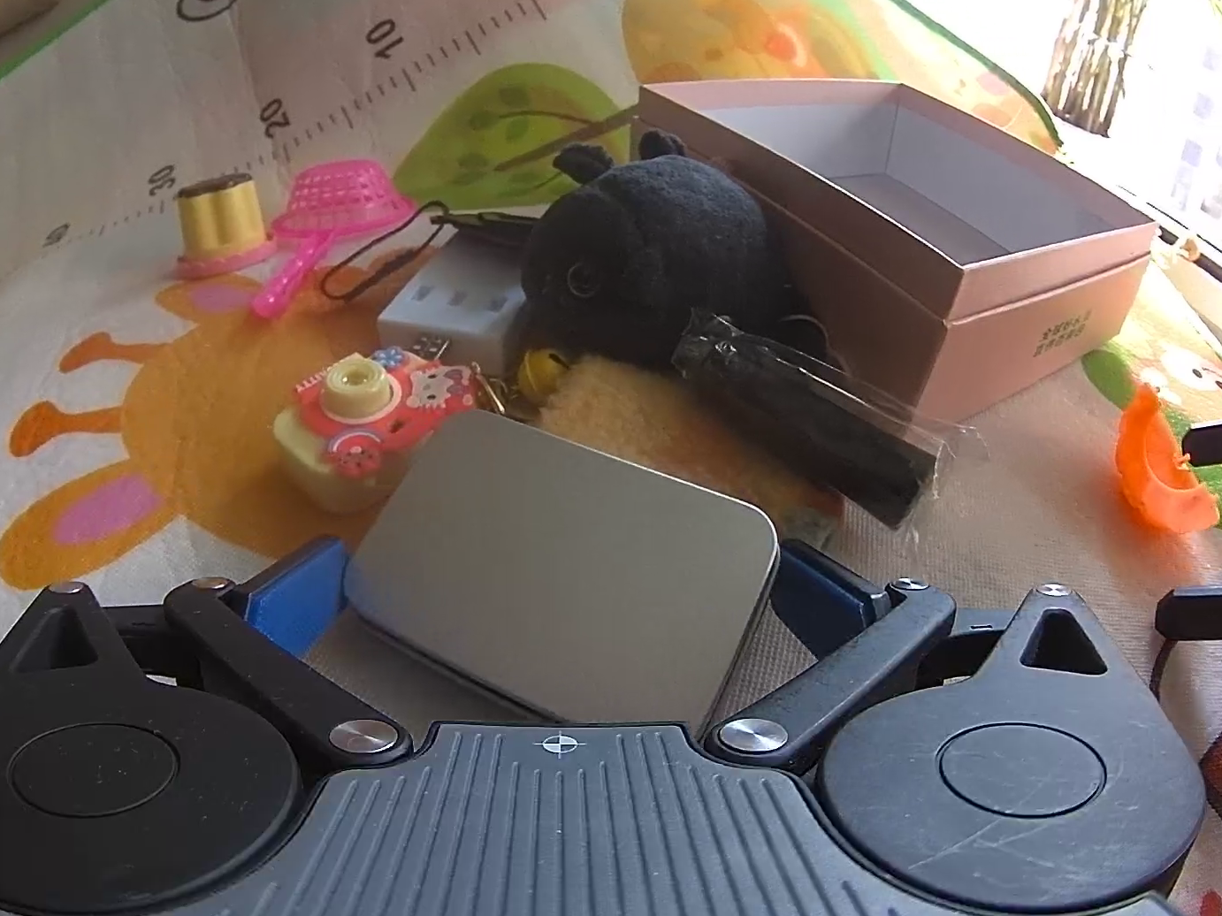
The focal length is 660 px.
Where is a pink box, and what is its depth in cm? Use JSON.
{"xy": [926, 277], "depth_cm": 17.0}
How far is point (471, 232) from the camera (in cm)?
26.8
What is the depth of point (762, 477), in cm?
17.2
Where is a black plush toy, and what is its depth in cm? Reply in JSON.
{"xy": [660, 237], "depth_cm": 19.0}
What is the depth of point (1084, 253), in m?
0.187
